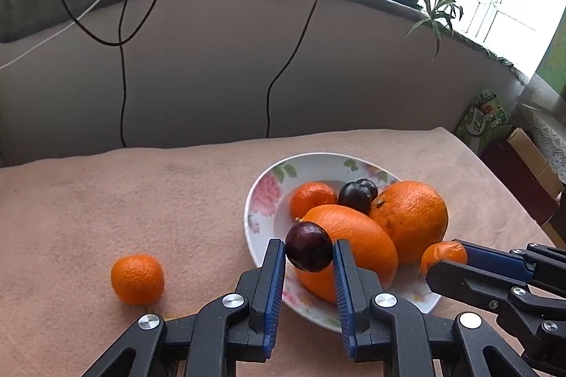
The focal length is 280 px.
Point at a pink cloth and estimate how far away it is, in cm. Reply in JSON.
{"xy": [87, 214], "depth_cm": 18.1}
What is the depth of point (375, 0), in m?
0.410
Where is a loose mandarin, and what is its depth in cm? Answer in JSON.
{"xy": [137, 280], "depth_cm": 13.9}
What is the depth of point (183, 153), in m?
0.271
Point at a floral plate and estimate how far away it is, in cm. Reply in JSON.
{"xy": [263, 192], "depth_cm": 22.6}
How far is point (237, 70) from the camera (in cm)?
38.9
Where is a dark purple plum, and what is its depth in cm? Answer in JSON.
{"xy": [308, 247], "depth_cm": 11.5}
